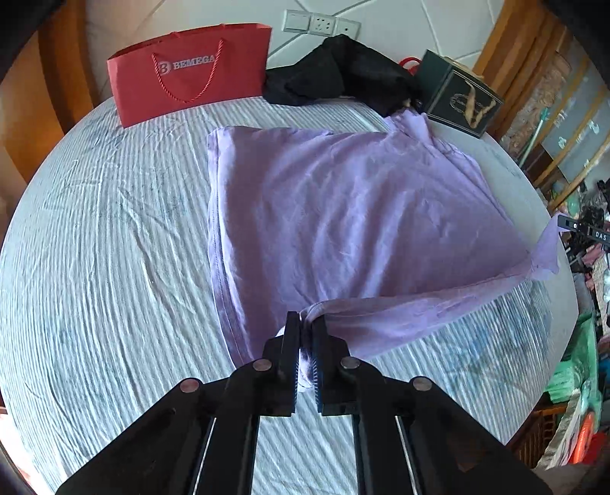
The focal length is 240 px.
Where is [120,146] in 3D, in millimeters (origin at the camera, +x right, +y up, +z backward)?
(-289, 182, -255)

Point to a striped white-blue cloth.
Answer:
(95, 267)

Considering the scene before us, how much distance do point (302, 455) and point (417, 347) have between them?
0.471 ft

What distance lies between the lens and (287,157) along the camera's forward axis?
27.7 centimetres

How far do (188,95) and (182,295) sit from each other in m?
0.331

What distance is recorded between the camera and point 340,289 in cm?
21.1

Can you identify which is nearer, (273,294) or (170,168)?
(273,294)

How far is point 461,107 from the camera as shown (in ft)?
1.363

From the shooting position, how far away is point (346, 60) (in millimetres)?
333

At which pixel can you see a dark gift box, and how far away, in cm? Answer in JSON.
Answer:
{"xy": [458, 95], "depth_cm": 38.4}

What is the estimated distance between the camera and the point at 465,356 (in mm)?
200

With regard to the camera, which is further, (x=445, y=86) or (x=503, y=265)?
(x=445, y=86)

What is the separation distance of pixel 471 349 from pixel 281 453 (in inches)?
8.88

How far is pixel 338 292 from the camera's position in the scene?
0.209 m

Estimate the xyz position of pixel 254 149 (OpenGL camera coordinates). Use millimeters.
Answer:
(-58, 136, -259)

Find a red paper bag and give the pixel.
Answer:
(187,72)

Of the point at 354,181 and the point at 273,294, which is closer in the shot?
the point at 273,294

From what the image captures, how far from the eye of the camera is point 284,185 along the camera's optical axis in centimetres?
25.3

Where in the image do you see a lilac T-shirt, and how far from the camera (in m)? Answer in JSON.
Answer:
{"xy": [343, 213], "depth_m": 0.248}

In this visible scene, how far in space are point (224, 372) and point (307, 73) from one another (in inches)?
17.63

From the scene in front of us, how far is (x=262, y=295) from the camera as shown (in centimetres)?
19.6
